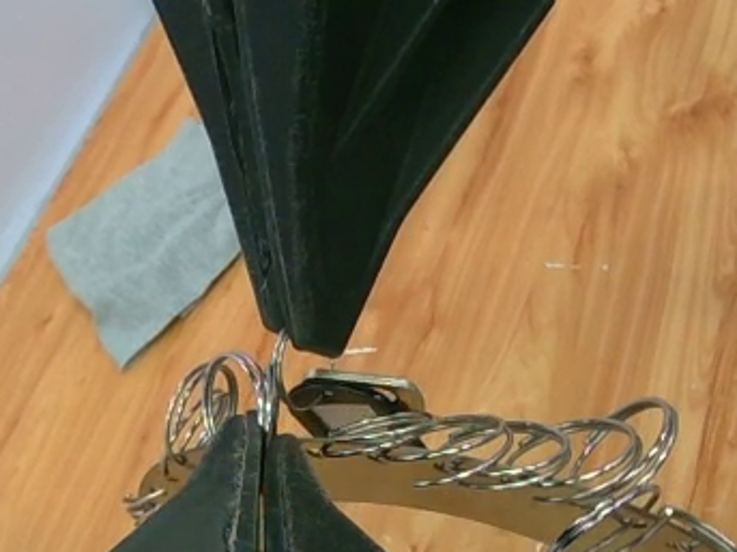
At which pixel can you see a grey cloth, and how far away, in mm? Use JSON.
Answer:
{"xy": [140, 245], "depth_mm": 710}

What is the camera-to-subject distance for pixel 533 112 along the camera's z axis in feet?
2.193

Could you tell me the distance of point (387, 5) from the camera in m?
0.136

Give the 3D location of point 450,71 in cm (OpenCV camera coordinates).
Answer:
(1.4, -3.6, 15.4)

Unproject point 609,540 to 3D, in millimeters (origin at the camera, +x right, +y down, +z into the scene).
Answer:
(48, 54, 172)

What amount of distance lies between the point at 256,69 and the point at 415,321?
478 mm

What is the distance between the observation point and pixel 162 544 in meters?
0.085

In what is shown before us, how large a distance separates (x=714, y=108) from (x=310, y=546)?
59.2cm

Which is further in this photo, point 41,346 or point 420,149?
point 41,346

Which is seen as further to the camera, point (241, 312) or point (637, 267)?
point (241, 312)

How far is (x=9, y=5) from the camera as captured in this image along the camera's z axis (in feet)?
2.683

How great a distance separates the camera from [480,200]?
2.092ft

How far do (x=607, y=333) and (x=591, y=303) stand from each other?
25 millimetres

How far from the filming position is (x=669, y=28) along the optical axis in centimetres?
66.7

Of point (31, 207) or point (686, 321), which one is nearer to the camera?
point (686, 321)

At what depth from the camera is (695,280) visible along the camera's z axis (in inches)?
21.27

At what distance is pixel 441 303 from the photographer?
23.51 inches

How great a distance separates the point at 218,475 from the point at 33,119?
83.4cm
